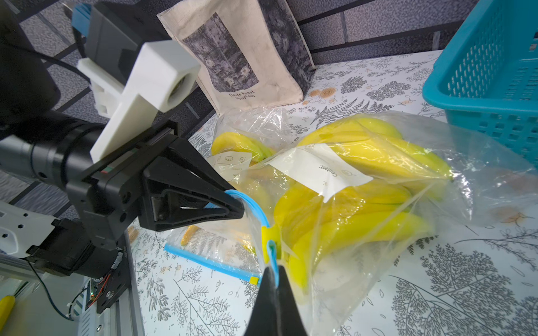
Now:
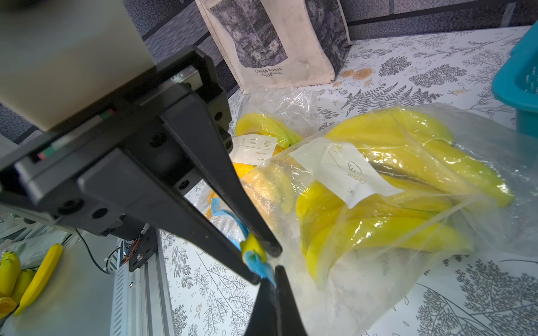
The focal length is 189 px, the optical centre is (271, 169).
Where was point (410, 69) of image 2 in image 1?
[366, 87]
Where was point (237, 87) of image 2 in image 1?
[213, 111]
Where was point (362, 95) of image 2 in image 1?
[328, 111]
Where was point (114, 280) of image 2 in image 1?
[78, 327]
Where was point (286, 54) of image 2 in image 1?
[257, 78]
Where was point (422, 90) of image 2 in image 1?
[377, 103]
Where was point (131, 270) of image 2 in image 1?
[99, 311]
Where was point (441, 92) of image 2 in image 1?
[392, 103]
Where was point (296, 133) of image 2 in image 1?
[270, 148]
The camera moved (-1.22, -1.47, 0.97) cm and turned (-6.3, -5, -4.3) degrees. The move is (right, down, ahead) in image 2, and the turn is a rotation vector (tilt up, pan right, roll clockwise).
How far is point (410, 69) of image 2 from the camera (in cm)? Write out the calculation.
Match in image 1: (366, 87)
Lens distortion: small, but non-square pixels can throw off triangulation
Depth: about 36.7 cm
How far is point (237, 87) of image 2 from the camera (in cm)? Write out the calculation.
Match in image 1: (213, 111)
Lens distortion: small, but non-square pixels can throw off triangulation
Depth: about 76.9 cm
